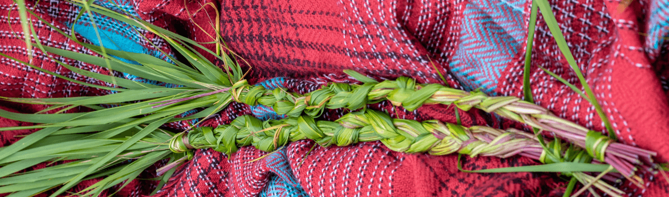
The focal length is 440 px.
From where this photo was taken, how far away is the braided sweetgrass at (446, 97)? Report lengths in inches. 10.6 in
